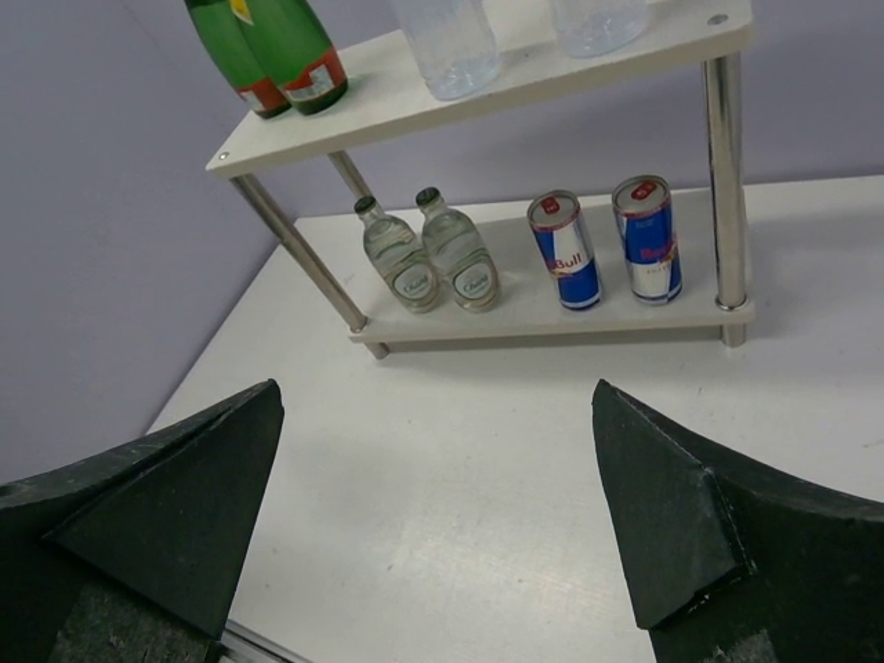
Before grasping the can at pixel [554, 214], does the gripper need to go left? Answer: No.
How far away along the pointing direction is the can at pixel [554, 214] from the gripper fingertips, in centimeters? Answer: 34.3
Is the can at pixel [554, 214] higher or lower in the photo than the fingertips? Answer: Higher.
